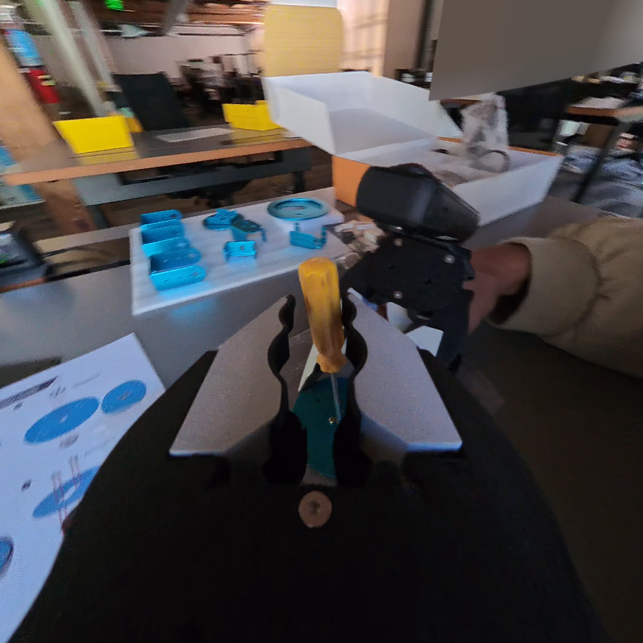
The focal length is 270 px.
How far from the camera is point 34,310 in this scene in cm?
33.8

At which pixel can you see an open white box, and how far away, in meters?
[504, 181], 0.447 meters

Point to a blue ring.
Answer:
(298, 208)

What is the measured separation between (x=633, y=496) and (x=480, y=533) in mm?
235

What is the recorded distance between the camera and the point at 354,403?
75 millimetres

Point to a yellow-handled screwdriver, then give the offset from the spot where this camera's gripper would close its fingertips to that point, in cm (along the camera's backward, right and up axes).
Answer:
(322, 313), offset (2.5, 0.0, -1.1)

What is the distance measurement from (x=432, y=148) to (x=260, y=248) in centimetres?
53.7

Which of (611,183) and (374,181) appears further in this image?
(611,183)

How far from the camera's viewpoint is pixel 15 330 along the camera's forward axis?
0.31 metres

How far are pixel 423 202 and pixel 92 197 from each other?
1294 millimetres

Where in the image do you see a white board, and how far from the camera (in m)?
[215,278], 0.376 m

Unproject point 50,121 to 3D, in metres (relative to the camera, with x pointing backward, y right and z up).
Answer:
(-1.747, -1.753, 1.298)

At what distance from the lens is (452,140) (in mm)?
664

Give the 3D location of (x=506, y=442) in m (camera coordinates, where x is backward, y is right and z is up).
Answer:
(-0.066, 0.045, -0.030)

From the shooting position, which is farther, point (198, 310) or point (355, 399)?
point (198, 310)

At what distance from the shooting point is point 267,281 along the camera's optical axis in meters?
0.37

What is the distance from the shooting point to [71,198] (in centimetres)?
190.5

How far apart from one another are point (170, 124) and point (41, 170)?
48.01 inches

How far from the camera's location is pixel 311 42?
1.02m

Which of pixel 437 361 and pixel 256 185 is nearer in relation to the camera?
pixel 437 361

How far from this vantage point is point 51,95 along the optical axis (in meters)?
1.68

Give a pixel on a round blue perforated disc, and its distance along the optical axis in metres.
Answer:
(318, 417), 0.221 metres
